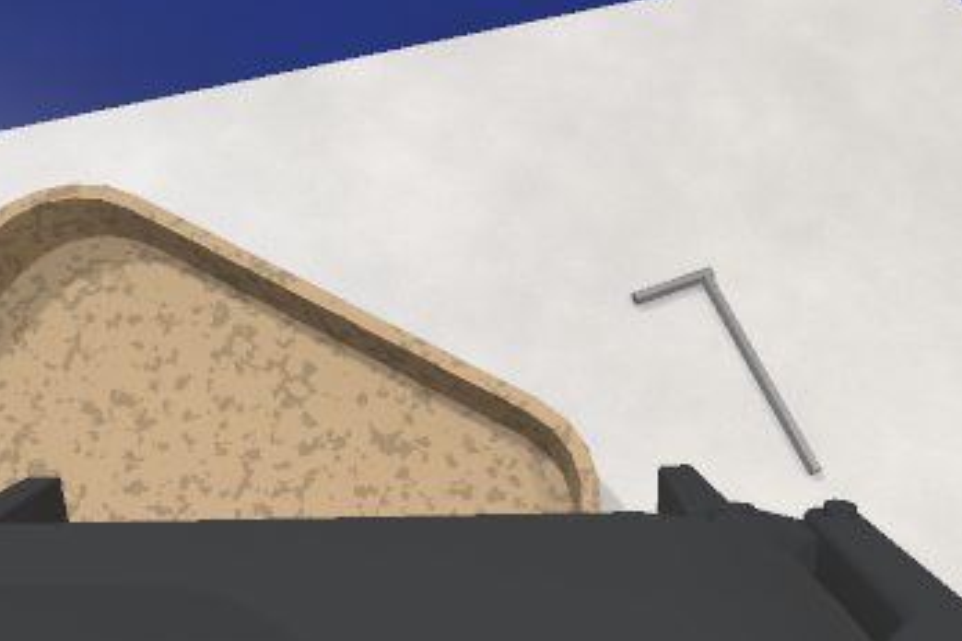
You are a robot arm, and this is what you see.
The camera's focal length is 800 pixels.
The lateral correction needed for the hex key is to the right.
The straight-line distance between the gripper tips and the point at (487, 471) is 0.033 metres.
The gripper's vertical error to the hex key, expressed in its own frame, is 0.018 metres up.
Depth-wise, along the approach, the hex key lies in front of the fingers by 0.046 metres.
